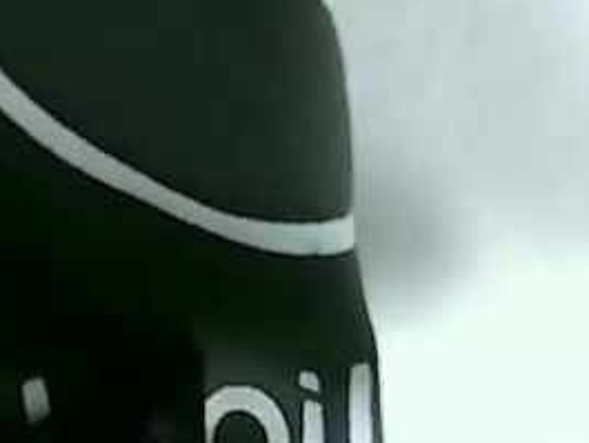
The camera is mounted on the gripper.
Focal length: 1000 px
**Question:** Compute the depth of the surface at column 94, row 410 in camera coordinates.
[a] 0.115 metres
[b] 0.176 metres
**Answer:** [a]

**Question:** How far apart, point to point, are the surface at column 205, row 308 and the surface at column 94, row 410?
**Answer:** 0.017 metres

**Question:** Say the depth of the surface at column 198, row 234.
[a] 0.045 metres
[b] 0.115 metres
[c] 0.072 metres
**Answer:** [b]

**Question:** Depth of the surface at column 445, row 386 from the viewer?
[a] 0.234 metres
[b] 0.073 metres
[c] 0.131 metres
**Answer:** [c]

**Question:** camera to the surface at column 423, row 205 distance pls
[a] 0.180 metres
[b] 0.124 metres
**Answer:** [b]

